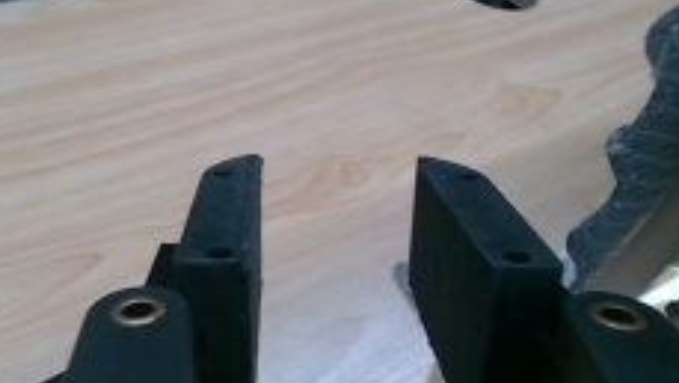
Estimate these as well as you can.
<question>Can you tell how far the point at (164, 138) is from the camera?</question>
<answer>I'd say 26.2 cm.</answer>
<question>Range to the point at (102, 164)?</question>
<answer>Estimated at 24.6 cm.</answer>
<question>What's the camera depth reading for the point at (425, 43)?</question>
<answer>It's roughly 33.9 cm from the lens.</answer>
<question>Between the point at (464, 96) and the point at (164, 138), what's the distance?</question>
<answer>My estimate is 14.3 cm.</answer>
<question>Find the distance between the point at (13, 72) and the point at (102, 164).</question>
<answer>Close to 7.3 cm.</answer>
